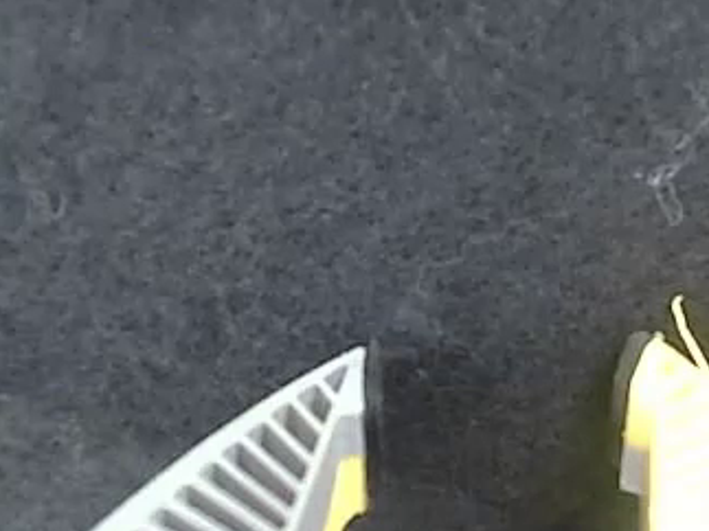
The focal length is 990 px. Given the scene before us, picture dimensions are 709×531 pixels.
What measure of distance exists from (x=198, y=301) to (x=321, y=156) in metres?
0.027

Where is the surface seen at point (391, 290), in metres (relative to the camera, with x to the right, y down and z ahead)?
(0.005, 0.003, 0.134)

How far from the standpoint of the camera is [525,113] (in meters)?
0.123

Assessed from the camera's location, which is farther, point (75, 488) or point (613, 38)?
point (75, 488)

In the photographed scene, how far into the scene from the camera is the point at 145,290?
0.452ft

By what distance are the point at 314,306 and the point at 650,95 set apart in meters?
0.052

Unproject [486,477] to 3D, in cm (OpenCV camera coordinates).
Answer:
(1.9, 3.1, 14.2)

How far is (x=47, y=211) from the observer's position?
13.6 cm

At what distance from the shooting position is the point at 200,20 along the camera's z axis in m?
0.125

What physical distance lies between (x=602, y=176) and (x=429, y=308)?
2.9 cm

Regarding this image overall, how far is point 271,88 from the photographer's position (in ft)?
0.415

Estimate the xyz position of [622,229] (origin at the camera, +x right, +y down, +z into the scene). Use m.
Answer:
(0.035, -0.005, 0.127)

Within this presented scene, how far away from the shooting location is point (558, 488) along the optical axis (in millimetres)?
141

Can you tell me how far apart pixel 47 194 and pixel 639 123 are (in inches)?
3.05

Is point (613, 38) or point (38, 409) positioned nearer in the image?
point (613, 38)

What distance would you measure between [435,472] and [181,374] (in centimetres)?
3.9

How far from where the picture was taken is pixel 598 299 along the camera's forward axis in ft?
0.428

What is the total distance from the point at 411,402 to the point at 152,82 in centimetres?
5.5

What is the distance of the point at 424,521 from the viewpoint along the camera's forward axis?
14.6cm

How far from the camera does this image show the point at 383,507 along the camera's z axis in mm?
147
